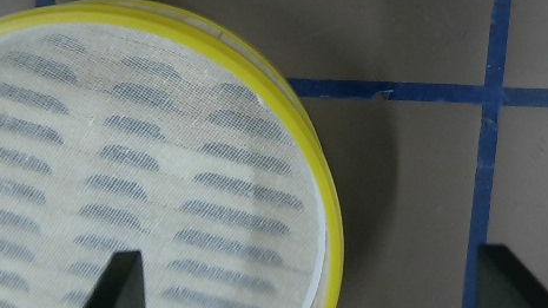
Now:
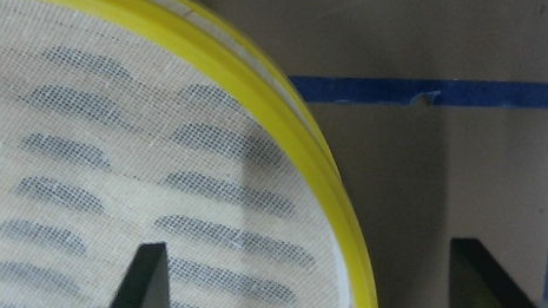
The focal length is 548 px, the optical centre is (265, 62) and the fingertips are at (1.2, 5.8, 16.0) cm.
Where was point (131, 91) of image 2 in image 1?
[180, 87]
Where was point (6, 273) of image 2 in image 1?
[91, 212]
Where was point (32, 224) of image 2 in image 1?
[110, 178]
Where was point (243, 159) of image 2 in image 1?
[255, 134]
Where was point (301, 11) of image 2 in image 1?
[295, 33]
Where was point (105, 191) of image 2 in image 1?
[161, 155]
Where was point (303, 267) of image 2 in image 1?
[295, 209]
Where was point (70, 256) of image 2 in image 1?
[135, 200]
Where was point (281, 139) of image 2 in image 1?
[282, 119]
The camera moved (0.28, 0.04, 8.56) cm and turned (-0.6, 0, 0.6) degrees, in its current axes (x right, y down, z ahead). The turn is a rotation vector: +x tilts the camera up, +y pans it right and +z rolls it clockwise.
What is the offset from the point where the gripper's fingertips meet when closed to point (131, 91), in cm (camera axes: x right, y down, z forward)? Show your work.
In image 1: (180, 87)
Lens distortion: small
Without the rotation = (180, 87) rotated by (0.6, 0, -0.6) degrees = (180, 82)
Parallax in x = 180 - 131 = 49 px
Pixels from centre = 180 - 265 = -85 px
Depth = (focal length * move right - pixels from centre * move ahead) / parallax = (548 * 0.28 - (-85) * 8.56) / 49 = (153.44 - (-727.6)) / 49 = 881.04 / 49 = 18.0 cm
Right of the camera = (x - centre x) * depth / focal length = (131 - 265) * 18.0 / 548 = -4.4 cm
Down from the camera = (y - centre y) * depth / focal length = (91 - 62) * 18.0 / 548 = 1.0 cm
Offset = (right, down, depth) - fingertips = (-4.4, 1.0, 18.0) - (1.2, 5.8, 16.0) = (-5.6, -4.8, 2.0) cm
If I closed now, would that point be between the fingertips? no
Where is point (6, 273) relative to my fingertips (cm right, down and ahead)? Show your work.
In image 1: (91, 212)
Lens distortion: small
Without the rotation = (91, 212) rotated by (0.6, 0, -0.6) degrees = (93, 208)
Parallax in x = 93 - 6 = 87 px
Pixels from centre = 93 - 265 = -172 px
Depth = (focal length * move right - pixels from centre * move ahead) / parallax = (548 * 0.28 - (-172) * 8.56) / 87 = (153.44 - (-1472.32)) / 87 = 1625.76 / 87 = 18.7 cm
Right of the camera = (x - centre x) * depth / focal length = (6 - 265) * 18.7 / 548 = -8.8 cm
Down from the camera = (y - centre y) * depth / focal length = (273 - 62) * 18.7 / 548 = 7.2 cm
Offset = (right, down, depth) - fingertips = (-8.8, 7.2, 18.7) - (1.2, 5.8, 16.0) = (-10.0, 1.4, 2.7) cm
If I closed now, would that point be between the fingertips? no
